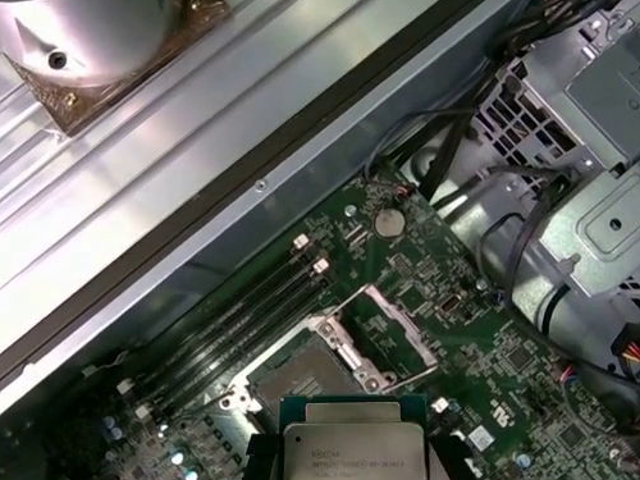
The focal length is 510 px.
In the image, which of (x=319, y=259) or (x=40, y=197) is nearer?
(x=319, y=259)

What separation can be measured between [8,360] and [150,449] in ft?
0.552

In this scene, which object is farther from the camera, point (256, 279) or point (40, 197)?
point (40, 197)

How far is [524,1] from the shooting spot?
0.872 ft

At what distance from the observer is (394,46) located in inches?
8.02

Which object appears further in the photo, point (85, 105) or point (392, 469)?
point (85, 105)

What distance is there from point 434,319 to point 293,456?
0.213 m

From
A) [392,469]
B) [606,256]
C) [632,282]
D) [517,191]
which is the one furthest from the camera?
[517,191]

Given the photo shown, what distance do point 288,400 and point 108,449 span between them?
0.811 ft

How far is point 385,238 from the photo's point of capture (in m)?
0.343

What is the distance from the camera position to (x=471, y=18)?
0.670ft

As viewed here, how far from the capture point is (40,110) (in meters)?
0.393

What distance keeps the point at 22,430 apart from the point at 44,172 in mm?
197

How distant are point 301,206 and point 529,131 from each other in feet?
0.479

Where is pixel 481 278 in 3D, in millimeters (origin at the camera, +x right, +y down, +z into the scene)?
(108, 26, 339)

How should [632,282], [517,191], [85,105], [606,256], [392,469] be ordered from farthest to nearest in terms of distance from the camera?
[85,105] > [517,191] > [632,282] > [606,256] > [392,469]

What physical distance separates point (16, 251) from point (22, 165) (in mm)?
67

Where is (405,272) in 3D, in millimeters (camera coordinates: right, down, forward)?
(57, 22, 341)

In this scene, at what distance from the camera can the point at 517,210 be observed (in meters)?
0.357

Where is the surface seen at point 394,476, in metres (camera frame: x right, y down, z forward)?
(0.021, 0.066, 0.141)

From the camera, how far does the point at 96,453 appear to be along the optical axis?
334mm

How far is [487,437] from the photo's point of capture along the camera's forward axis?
0.328 meters

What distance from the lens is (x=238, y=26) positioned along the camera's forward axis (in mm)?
393
